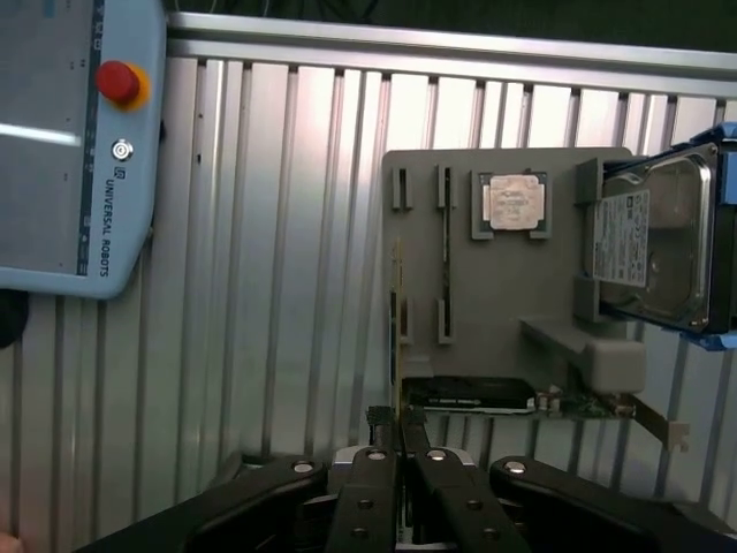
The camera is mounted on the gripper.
To fit around the processor chip near x=513, y=196, the fingers should spread 0.048 m.
In this image, the depth of the processor chip near x=513, y=196 is roughly 0.365 m.
